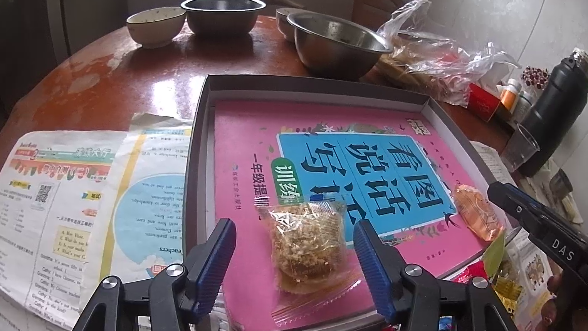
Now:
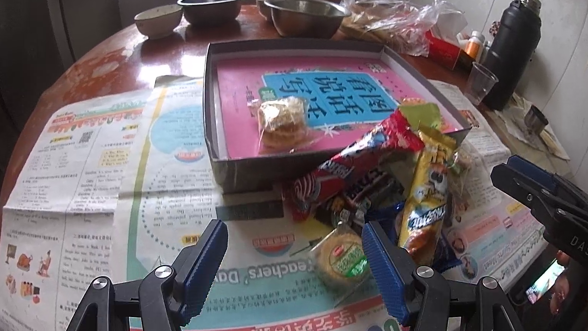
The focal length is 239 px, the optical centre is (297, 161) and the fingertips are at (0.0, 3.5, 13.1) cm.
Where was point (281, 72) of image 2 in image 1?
[304, 130]
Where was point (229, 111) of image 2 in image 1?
[226, 203]
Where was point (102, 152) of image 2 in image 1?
[58, 228]
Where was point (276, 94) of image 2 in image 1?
[297, 174]
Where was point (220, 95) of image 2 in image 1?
[215, 166]
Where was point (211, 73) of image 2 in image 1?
[206, 123]
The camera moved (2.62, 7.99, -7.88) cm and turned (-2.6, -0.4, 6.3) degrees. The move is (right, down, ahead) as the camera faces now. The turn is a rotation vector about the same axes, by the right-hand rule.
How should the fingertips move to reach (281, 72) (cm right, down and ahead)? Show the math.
Match in image 1: (304, 130)
Lens distortion: too large to triangulate
Depth ≈ 30.8 cm
Right of the camera ≈ -2.1 cm
Down from the camera ≈ -12.1 cm
From the fingertips = (right, down, depth) - fingertips = (-2.1, -12.1, 30.8) - (0.0, 3.5, 13.1) = (-2.1, -15.6, 17.7) cm
Would the fingertips close on that exact spot? no
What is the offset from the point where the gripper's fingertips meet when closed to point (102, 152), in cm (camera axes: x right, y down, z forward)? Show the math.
Match in image 1: (58, 228)
Lens distortion: too large to triangulate
Depth ≈ 19.5 cm
Right of the camera ≈ -21.2 cm
Down from the camera ≈ -1.0 cm
From the fingertips = (right, down, depth) - fingertips = (-21.2, -1.0, 19.5) - (0.0, 3.5, 13.1) = (-21.2, -4.5, 6.4) cm
Would the fingertips close on that exact spot? no
